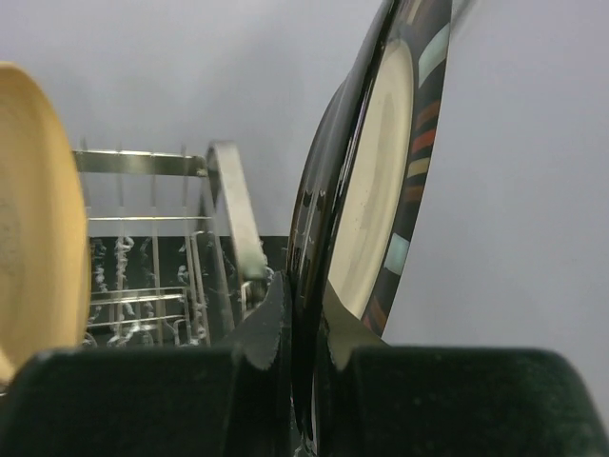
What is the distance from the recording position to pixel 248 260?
0.889 ft

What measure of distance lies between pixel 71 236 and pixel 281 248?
56.4 cm

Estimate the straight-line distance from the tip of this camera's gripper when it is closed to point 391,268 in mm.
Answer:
133

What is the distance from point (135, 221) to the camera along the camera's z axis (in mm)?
689

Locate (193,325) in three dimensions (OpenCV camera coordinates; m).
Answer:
(-0.199, 0.161, 0.647)

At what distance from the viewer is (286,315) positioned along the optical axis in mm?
99

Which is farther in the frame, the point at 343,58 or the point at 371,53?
the point at 343,58

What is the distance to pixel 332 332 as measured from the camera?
0.282ft

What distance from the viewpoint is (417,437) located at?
29 mm

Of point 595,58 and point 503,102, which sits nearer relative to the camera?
point 595,58

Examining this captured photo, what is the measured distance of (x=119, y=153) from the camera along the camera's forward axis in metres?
0.355

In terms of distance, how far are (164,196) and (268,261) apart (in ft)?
0.805

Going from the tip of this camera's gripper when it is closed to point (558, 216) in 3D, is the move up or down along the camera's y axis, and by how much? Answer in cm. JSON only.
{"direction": "up", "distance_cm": 3.5}

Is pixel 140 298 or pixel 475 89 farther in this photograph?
pixel 140 298

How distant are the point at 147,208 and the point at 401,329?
0.482m

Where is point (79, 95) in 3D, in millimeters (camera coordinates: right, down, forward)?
(-292, -174, 470)

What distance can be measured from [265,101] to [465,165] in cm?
29.0

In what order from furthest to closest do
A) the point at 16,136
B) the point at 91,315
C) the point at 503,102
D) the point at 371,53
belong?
the point at 91,315
the point at 503,102
the point at 16,136
the point at 371,53

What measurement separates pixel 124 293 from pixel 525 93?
2.147ft

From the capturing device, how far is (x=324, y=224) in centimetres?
9.4

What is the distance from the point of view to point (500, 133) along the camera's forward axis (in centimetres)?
41.0

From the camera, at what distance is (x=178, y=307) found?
2.171ft

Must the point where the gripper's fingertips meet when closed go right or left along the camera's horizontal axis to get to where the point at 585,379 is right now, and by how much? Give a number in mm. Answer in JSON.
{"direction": "right", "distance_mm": 26}

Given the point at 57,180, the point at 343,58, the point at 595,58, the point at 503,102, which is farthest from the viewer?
the point at 343,58

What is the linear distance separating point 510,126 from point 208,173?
323 millimetres

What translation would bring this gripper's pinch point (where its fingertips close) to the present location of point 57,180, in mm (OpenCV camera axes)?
(-173, -56, 108)

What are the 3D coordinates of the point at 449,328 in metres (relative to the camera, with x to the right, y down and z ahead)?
(0.182, 0.124, 0.479)
